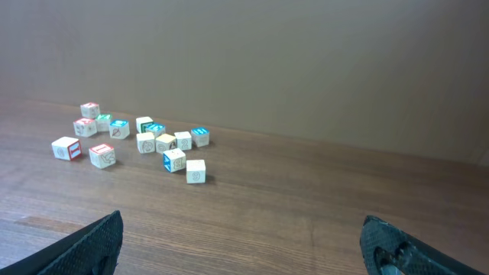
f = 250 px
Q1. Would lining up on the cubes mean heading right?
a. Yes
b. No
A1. b. No

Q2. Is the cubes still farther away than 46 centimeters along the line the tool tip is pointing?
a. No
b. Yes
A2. a. No

